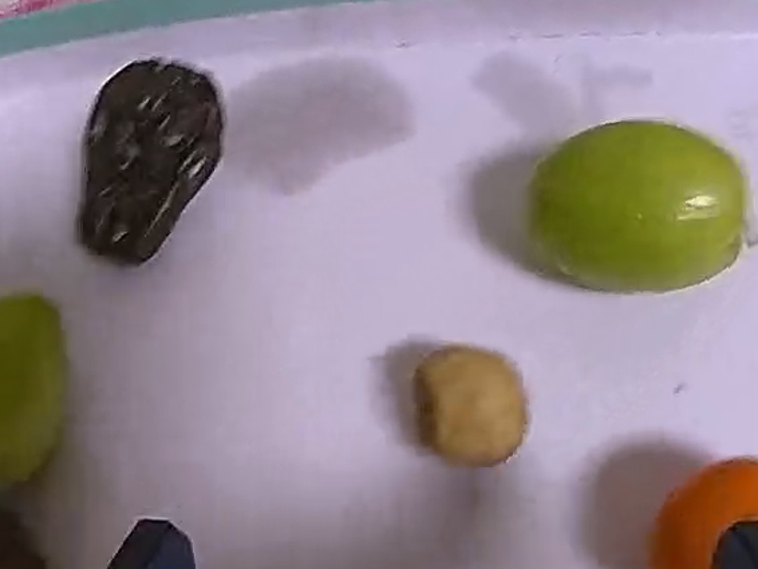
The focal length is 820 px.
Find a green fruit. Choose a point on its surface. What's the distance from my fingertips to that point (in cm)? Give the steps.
Where the fingertips would meet: pixel (452, 543), depth: about 12.9 cm
Green fruit: pixel (632, 202), depth: about 17.0 cm
Ahead = object depth - fingertip depth = 17.0 - 12.9 = 4.1 cm
Right of the fingertips: about 3.8 cm
Down from the fingertips: about -6.1 cm
Distance = sqrt(ahead^2 + right^2 + down^2) = sqrt(4.1^2 + 3.8^2 + (-6.1)^2) = 8.3 cm
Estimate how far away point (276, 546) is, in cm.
17.0
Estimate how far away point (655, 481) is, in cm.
17.3
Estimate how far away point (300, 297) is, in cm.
19.8
